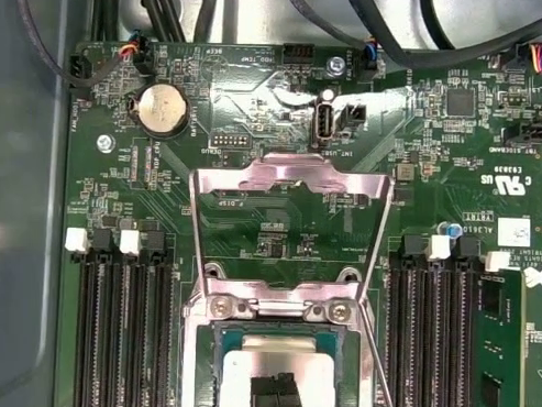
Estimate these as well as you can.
Input: Need depth of the cpu located at x=274, y=356 from the camera. Report lengths in inches. Reply in plain English.
Output: It's about 6.5 in away.
Input: What's the distance to point x=371, y=161 from the camera position, in inches? Reply in plain English.
Output: It's roughly 7.2 in from the lens.
Input: Tell me whether the green stick located at x=499, y=364 is closer to the camera than the board located at x=263, y=113. Write 1 for yes and 0 for no.
Output: 1
Input: How much distance separates the camera from point x=62, y=341, in inches? Reply in plain English.
Output: Point x=62, y=341 sits about 6.7 in away.
